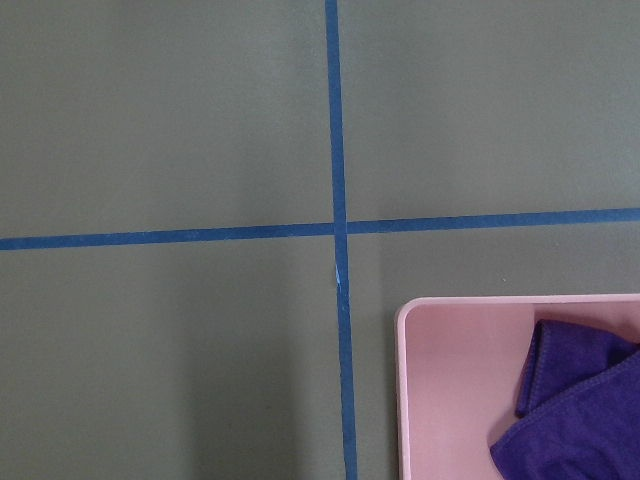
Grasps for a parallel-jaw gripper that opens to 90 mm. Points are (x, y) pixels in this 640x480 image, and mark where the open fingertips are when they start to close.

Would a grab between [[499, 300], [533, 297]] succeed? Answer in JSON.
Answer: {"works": false, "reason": "slips"}

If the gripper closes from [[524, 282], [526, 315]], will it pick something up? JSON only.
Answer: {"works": true}

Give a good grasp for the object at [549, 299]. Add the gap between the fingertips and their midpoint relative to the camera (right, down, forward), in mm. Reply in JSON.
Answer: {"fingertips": [[526, 282], [527, 316]], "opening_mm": 26, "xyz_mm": [159, 47, 357]}

